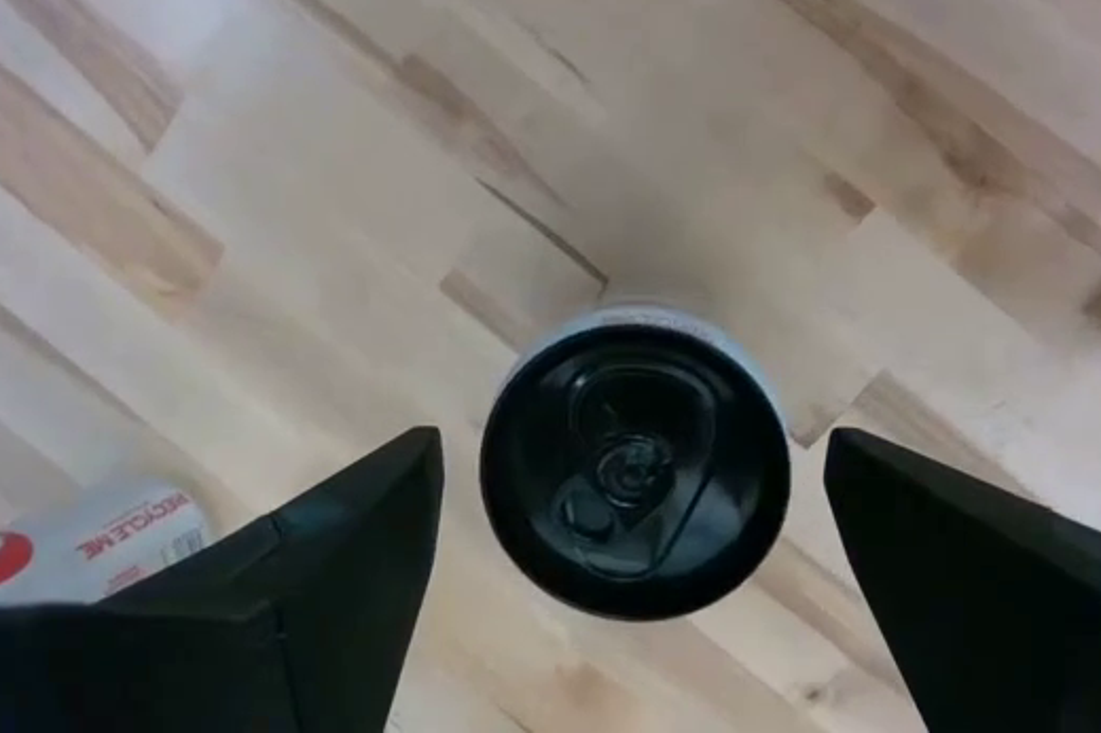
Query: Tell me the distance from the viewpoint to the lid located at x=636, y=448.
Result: That's 0.121 meters.
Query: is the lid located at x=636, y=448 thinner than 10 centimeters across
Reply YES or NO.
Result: YES
